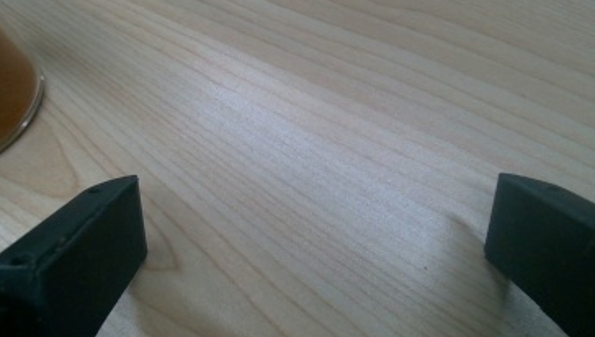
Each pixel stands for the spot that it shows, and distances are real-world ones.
Determine the distance from the spot at pixel 200,100 to the spot at pixel 419,108.

Somewhere around 63mm.

Depth to the spot at pixel 280,256, please.

About 83mm from the camera.

Find the depth of the spot at pixel 200,100.

Roughly 102mm from the viewpoint.

camera to the spot at pixel 419,108 distance pls

About 103mm.

The spot at pixel 510,152 — depth?

Looks like 97mm.

